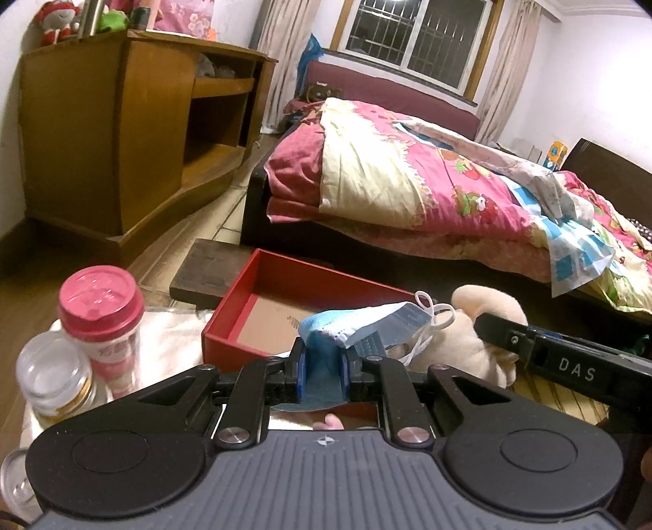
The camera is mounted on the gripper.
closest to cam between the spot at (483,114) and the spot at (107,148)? the spot at (107,148)
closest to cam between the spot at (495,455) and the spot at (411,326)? the spot at (495,455)
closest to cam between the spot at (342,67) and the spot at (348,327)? the spot at (348,327)
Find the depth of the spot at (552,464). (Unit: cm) about 3.9 cm
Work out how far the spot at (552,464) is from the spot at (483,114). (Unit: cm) about 328.4 cm
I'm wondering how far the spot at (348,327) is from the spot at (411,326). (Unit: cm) about 3.8 cm
